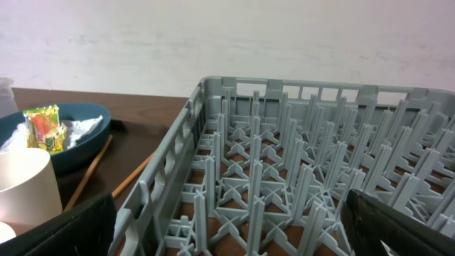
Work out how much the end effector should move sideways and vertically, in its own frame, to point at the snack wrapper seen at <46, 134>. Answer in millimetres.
Left by 315 millimetres and down by 106 millimetres.
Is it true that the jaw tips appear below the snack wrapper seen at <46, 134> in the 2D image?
Yes.
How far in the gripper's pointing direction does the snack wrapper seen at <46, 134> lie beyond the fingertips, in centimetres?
Roughly 28 centimetres.
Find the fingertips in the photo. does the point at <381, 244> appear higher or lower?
Lower.
